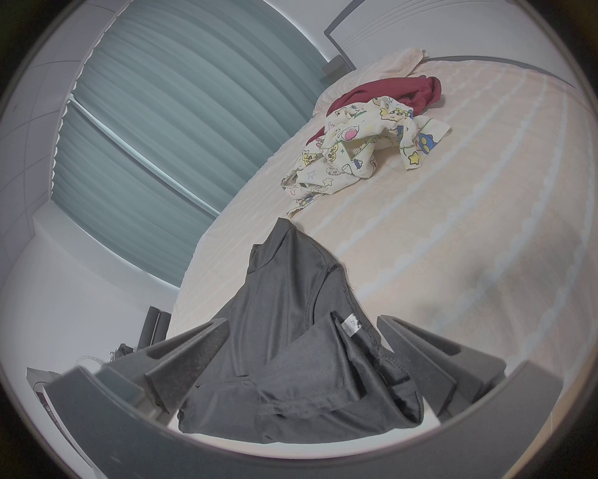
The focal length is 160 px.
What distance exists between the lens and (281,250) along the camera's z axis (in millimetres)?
322

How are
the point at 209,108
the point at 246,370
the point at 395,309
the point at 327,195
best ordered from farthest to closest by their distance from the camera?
1. the point at 209,108
2. the point at 327,195
3. the point at 246,370
4. the point at 395,309

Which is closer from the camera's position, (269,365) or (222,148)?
(269,365)

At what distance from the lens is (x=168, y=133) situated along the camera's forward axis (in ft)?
3.375

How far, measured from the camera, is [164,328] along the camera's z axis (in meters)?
1.587

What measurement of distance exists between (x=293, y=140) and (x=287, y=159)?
31.2 cm

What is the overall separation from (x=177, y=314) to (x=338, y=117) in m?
1.173

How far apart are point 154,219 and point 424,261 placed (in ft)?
7.291

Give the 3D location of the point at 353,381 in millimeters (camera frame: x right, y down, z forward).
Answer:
(56, 144, 127)

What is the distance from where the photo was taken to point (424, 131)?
8.23 inches

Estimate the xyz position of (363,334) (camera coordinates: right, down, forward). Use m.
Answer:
(0.071, 0.105, 0.157)

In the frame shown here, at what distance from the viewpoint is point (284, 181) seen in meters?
0.411

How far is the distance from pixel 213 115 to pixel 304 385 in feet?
5.615

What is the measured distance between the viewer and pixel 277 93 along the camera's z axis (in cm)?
109.4

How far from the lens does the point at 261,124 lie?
1224 millimetres

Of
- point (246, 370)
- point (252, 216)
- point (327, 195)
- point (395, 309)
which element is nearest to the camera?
point (395, 309)

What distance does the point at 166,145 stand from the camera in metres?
1.085

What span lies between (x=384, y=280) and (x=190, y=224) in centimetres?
197.7

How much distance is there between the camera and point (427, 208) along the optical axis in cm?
17.5

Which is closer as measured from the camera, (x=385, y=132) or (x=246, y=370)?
(x=385, y=132)

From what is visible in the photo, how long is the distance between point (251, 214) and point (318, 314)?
0.527m

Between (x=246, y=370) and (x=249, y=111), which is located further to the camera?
(x=249, y=111)

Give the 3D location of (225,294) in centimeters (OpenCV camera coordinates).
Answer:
(-21.6, 16.2, 43.7)
